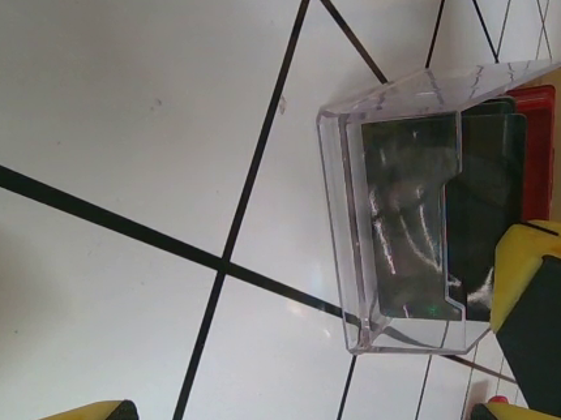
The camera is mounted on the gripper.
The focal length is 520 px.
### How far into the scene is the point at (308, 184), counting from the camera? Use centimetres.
18.7

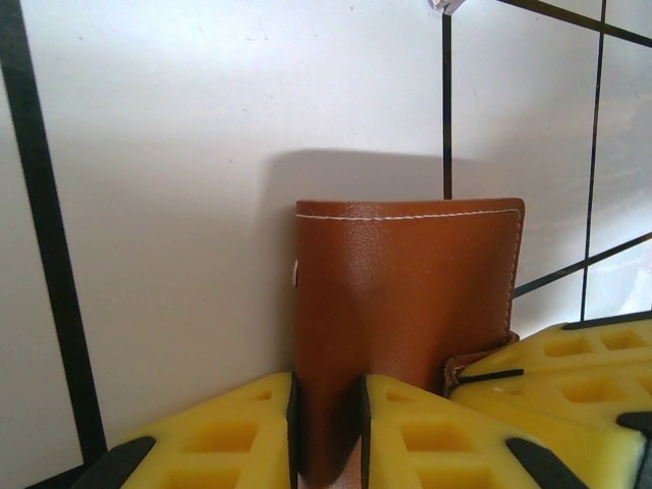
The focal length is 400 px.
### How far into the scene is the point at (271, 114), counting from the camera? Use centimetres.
8.4

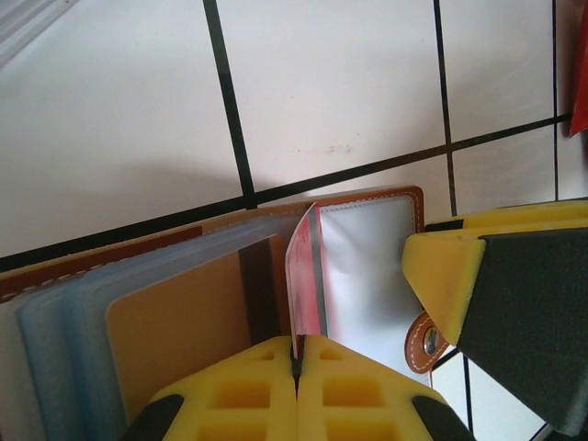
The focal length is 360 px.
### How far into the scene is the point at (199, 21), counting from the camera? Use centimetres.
10.1

